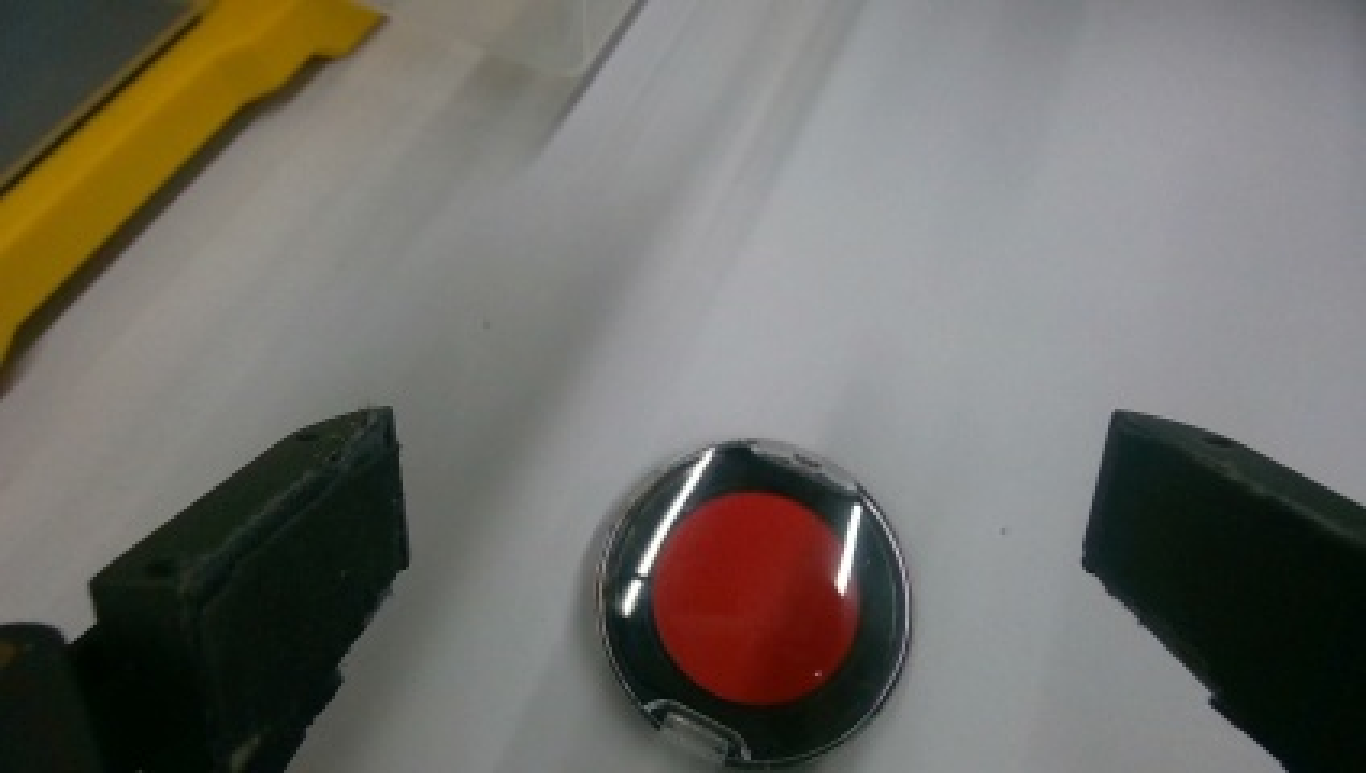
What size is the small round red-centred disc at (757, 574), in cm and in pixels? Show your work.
True span ≈ 4.0 cm
Endpoints: (757, 494), (757, 703)
Span in pixels = 703 - 494 = 209 px
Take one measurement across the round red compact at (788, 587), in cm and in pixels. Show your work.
True span ≈ 6.2 cm
Endpoints: (616, 674), (893, 535)
Span in pixels = √((893 - 616)² + (674 - 535)²) = 310 px
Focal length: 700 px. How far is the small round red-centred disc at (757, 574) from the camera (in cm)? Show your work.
Depth = focal length · true span / span in pixels = 700 · 4.0 / 209 = 13.4 cm
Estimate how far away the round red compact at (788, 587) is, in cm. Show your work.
Depth = focal length · true span / span in pixels = 700 · 6.2 / 310 = 14.0 cm
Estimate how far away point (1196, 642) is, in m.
0.077
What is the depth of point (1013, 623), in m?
0.146
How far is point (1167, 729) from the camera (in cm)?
13.9
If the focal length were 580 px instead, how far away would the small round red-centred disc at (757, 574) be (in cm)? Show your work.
Depth = focal length · true span / span in pixels = 580 · 4.0 / 209 = 11.1 cm
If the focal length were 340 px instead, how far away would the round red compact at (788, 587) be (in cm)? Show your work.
Depth = focal length · true span / span in pixels = 340 · 6.2 / 310 = 6.8 cm
